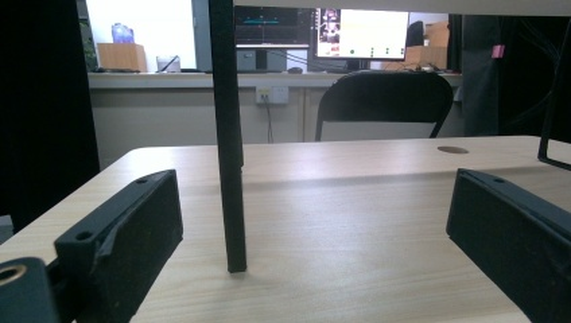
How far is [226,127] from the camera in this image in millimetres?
168

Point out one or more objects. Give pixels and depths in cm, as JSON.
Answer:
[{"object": "black shelf leg", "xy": [226, 135], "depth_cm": 16.9}]

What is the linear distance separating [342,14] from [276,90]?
2.210 ft

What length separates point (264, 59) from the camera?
1881mm

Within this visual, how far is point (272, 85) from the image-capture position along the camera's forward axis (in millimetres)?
1503

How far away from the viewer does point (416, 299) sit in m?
0.180

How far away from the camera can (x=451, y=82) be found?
65.05 inches

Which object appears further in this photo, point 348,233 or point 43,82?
point 43,82

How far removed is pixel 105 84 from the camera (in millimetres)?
1380

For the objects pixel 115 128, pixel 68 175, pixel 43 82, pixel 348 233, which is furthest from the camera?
pixel 115 128

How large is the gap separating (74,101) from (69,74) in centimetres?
9.9

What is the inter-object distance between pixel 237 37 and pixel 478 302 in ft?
5.949

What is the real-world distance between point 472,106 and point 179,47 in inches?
153.55

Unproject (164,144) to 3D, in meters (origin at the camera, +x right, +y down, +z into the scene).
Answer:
(-0.633, -0.089, 1.522)

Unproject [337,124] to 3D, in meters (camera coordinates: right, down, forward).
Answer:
(0.277, -0.202, 1.587)

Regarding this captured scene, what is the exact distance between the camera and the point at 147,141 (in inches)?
59.21

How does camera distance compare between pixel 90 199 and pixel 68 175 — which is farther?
pixel 68 175

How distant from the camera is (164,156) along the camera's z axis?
1.518 ft
